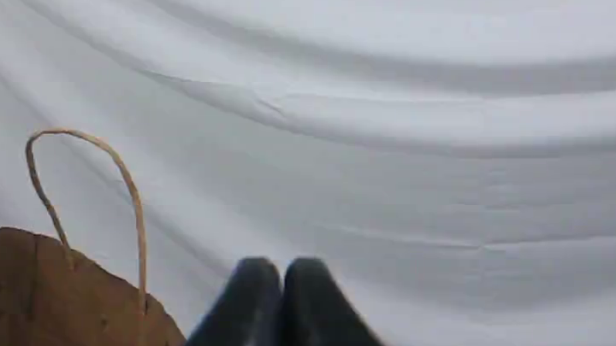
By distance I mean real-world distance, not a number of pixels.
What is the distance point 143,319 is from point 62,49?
90.2 cm

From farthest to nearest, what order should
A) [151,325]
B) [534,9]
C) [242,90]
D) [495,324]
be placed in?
[495,324], [242,90], [534,9], [151,325]

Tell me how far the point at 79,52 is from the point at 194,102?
0.20 m

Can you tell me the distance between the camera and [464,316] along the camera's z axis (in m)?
1.30

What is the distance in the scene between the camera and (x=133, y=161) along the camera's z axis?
1269 millimetres

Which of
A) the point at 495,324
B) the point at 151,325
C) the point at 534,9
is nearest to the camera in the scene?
the point at 151,325

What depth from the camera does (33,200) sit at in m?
1.32

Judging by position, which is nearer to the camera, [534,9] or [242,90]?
[534,9]

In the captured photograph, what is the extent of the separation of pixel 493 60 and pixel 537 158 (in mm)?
157

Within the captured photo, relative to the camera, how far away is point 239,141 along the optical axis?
1185mm

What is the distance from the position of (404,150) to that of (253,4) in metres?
0.30

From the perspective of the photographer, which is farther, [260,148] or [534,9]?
[260,148]

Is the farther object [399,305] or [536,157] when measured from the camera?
[399,305]

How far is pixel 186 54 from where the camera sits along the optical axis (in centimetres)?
114.3

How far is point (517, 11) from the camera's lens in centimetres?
99.5

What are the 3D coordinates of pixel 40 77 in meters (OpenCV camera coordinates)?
(-0.436, -0.156, 1.252)

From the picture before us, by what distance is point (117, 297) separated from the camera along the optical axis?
42.5 centimetres

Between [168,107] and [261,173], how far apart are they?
0.18m

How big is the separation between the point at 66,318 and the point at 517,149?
29.79 inches

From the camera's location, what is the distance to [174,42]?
114.4 cm

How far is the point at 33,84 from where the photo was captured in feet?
4.14

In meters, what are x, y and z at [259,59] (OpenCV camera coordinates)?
(-0.069, -0.164, 1.111)

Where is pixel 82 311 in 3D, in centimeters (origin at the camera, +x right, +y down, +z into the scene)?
(-13.0, 8.0, 45.4)
